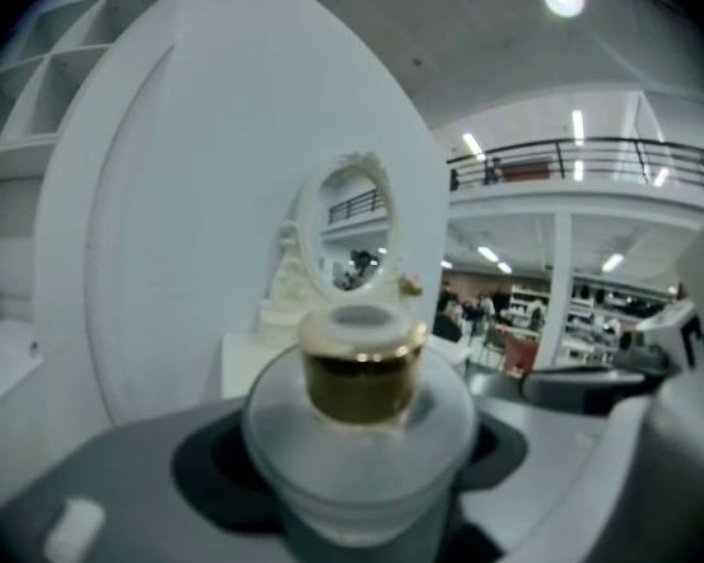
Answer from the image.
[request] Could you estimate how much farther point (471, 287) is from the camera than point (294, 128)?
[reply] 4.9 m
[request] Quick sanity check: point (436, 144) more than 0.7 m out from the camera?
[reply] Yes
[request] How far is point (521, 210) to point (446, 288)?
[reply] 3.3 m
